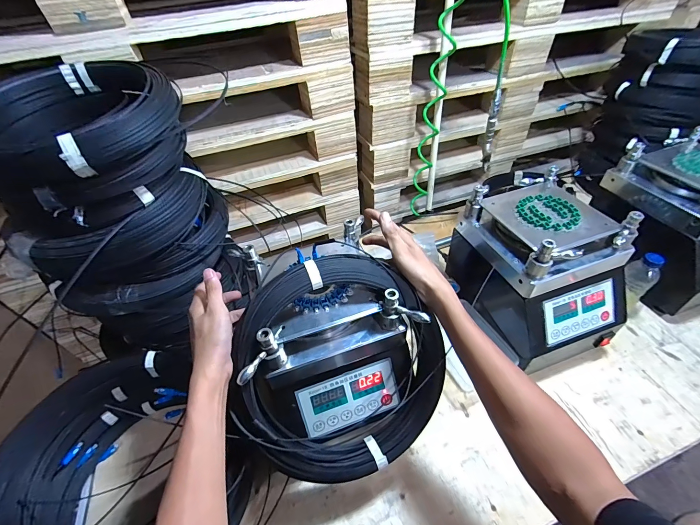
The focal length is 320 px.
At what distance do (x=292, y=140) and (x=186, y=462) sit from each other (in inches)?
34.01

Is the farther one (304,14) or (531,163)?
(531,163)

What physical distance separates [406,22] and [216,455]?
3.012ft

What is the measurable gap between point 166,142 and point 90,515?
25.47 inches

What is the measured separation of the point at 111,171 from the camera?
0.466 m

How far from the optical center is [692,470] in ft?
3.854

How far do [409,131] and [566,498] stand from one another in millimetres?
875

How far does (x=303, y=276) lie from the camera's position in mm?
425

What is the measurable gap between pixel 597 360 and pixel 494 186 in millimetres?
750

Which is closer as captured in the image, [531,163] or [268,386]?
[268,386]

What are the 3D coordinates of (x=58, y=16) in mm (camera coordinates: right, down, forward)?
(-515, -435, 553)

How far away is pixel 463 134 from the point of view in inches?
39.65

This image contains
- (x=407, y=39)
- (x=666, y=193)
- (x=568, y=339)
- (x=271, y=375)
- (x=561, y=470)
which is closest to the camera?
(x=561, y=470)

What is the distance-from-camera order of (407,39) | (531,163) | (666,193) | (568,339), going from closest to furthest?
(568,339), (666,193), (407,39), (531,163)

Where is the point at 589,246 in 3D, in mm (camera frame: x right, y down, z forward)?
(437, -29, 578)

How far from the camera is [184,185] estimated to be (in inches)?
23.18

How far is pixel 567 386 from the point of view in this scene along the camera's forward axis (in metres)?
0.626

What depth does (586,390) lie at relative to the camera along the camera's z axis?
2.034 ft

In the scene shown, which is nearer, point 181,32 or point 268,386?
point 268,386

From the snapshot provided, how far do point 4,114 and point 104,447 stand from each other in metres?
0.593

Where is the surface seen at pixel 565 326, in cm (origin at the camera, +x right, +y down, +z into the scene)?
(38.8, 11.5, 57.1)

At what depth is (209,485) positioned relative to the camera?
0.313 metres

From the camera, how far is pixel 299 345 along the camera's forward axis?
457mm
